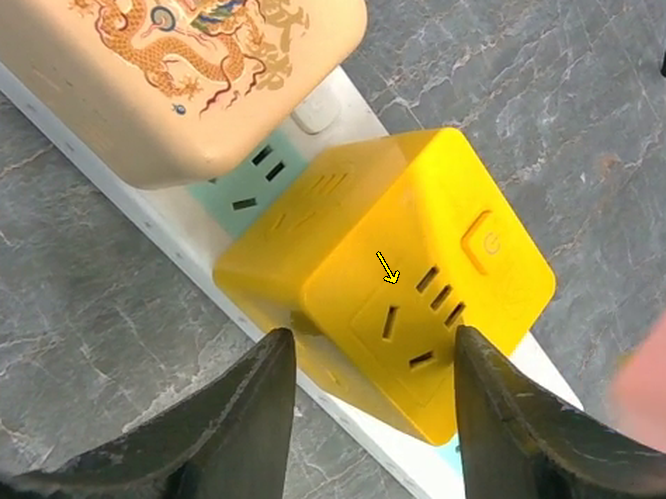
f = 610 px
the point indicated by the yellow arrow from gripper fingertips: 0.020 m
